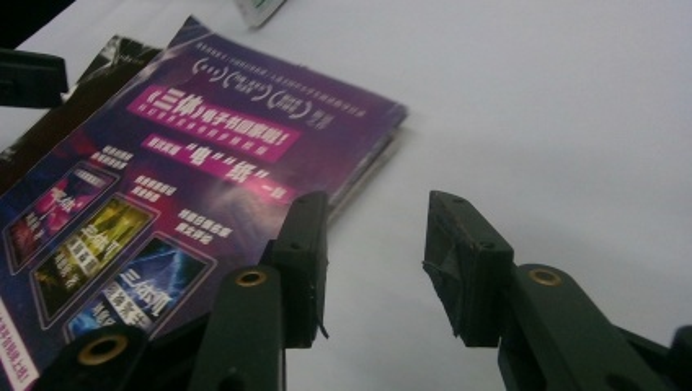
Estimate the distance from the camera to the purple book located at (188, 163). Give it in centimeters.
=> Looks like 18.8 cm.
Camera distance of point (232, 165)? Give it in centimeters.
=> I'd say 18.1 cm.
What's the spatial distance between point (392, 180) and the purple book located at (188, 163)? Give it in centimeters.
=> Close to 10.8 cm.
What's the distance from my viewpoint to point (612, 23)? Give it in centimeters.
=> That's 18.9 cm.
From the camera's point of view, is point (399, 248) more than 6.4 cm away? Yes or no?
=> Yes.
From this vantage point, how far off is point (392, 180)? Give it in centimeters.
=> I'd say 17.3 cm.
Range to point (128, 344)? Give it in centimeters.
=> It's about 5.5 cm away.
